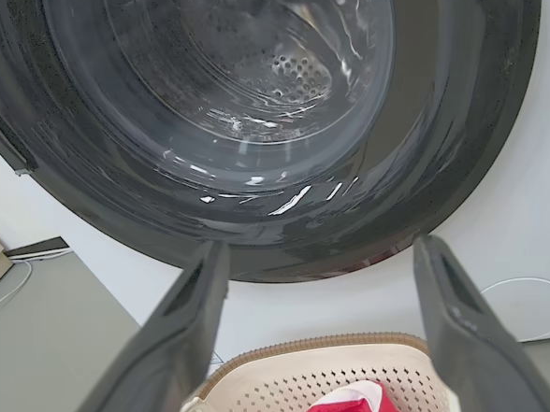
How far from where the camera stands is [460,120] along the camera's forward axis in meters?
0.290

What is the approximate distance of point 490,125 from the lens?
0.286m

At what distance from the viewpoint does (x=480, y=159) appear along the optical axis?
0.998 feet

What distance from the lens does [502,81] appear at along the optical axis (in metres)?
0.265

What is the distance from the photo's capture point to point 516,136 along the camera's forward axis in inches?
12.12

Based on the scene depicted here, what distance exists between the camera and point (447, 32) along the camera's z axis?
258 mm

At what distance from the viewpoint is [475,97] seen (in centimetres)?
27.7
